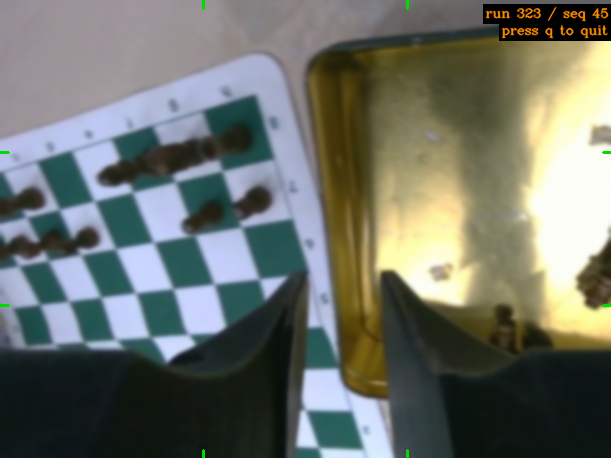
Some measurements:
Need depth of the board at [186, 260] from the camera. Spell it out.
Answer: Thirty centimetres
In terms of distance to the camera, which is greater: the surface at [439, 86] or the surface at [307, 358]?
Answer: The surface at [307, 358]
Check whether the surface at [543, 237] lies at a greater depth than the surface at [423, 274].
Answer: No
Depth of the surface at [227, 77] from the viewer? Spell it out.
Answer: Twenty-four centimetres
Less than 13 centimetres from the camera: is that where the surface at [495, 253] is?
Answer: No
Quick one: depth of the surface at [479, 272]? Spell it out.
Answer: Twenty-two centimetres
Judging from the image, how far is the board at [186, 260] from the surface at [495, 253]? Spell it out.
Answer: Twenty centimetres
